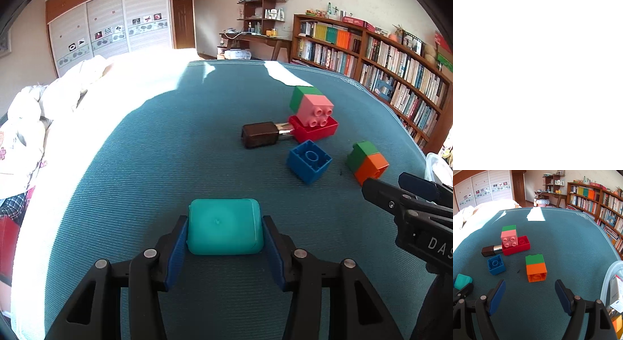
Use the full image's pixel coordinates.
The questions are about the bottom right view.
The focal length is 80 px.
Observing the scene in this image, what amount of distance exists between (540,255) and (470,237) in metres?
0.31

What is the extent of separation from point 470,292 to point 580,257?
251 mm

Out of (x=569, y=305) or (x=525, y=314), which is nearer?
(x=569, y=305)

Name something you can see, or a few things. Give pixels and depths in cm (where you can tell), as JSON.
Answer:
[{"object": "brown lipstick tube", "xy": [490, 250], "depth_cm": 17.4}, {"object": "clear plastic bin", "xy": [612, 275]}, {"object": "white carton", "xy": [619, 295]}, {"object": "orange block", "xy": [617, 323]}, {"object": "blue brick", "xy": [496, 264], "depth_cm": 15.3}, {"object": "red brick", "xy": [518, 246], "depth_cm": 17.9}]

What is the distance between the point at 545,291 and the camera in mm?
134

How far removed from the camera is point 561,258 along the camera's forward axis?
181 mm

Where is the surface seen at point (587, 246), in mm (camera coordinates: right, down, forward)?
(145, -25, 211)

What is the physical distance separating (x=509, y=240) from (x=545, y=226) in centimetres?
16.0

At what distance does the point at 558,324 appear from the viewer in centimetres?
9.4

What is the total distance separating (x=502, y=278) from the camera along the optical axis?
0.15 m

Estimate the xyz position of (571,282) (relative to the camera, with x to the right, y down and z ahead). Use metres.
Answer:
(0.064, 0.052, 0.143)

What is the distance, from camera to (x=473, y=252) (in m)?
0.20

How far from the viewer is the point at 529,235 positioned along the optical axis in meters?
0.24

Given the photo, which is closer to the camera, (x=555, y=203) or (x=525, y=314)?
(x=525, y=314)

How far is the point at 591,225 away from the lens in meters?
0.32

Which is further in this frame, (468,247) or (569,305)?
(468,247)

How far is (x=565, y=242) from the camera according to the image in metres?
0.22

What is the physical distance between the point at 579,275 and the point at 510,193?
11.474 feet
